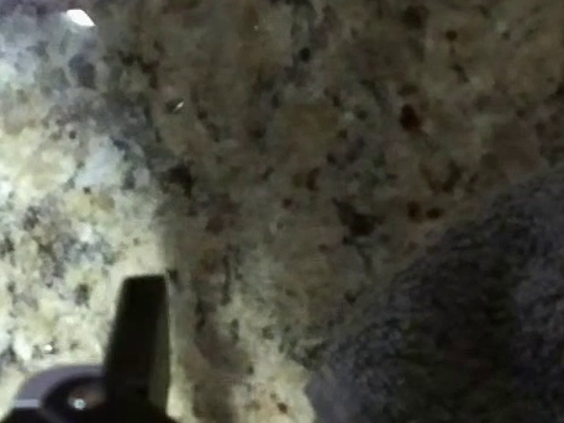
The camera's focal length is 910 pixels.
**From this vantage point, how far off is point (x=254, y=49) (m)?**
That's 0.217 m.

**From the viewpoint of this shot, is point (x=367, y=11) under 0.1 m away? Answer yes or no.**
No

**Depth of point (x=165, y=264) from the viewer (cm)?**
Close to 21.5 cm.

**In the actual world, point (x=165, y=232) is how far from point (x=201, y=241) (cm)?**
I get 0.9 cm.

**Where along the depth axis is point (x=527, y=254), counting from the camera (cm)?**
I'd estimate 18.7 cm.

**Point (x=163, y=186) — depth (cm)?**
That's 21.7 cm.

